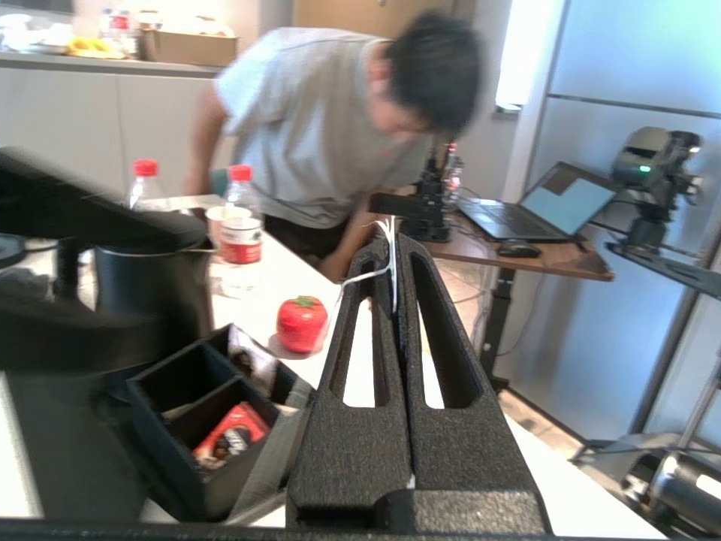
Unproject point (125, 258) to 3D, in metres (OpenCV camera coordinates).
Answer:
(-0.236, -0.013, 0.479)

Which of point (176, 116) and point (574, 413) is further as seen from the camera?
point (176, 116)

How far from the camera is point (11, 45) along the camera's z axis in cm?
192.7

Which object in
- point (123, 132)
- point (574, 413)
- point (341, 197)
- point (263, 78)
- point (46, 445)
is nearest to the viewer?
point (46, 445)

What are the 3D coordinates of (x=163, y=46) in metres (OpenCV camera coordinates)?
(-0.865, -0.981, 2.093)

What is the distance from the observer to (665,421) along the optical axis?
4.856ft

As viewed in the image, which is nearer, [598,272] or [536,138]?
[598,272]

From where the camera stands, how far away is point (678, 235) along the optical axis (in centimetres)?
138.4

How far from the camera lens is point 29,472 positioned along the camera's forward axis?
0.453 metres

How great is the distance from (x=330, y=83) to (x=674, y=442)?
134.6cm

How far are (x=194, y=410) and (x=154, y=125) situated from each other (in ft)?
6.556

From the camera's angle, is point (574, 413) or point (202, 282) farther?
point (574, 413)

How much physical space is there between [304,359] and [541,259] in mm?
801

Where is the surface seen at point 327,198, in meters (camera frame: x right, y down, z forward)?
(-0.085, -0.183, 1.231)

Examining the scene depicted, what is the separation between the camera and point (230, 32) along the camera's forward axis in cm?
237.8

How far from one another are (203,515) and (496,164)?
4.048 metres

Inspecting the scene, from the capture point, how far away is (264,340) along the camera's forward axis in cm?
69.6

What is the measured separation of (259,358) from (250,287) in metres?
0.323

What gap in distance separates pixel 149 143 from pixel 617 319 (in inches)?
78.20

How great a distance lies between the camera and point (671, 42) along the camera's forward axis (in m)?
1.362

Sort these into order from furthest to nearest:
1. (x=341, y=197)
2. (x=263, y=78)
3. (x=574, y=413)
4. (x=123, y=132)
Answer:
(x=123, y=132)
(x=574, y=413)
(x=341, y=197)
(x=263, y=78)

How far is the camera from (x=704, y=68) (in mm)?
1300

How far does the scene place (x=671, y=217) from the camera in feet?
3.908
